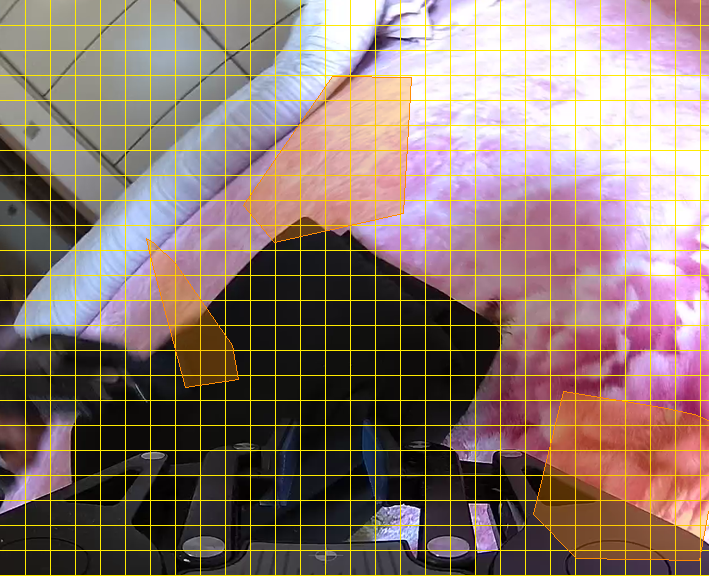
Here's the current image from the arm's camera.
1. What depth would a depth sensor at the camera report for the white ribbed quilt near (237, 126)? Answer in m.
0.70 meters.
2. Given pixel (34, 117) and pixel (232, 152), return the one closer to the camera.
Pixel (232, 152) is the nearer one.
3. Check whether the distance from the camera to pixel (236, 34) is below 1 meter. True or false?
False.
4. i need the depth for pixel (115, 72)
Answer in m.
1.71 meters or so.
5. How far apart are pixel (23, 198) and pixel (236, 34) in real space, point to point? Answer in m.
About 2.14 meters, straight-line.
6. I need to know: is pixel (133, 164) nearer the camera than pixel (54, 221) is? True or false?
True.
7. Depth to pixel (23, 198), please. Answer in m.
The depth is 2.45 meters.
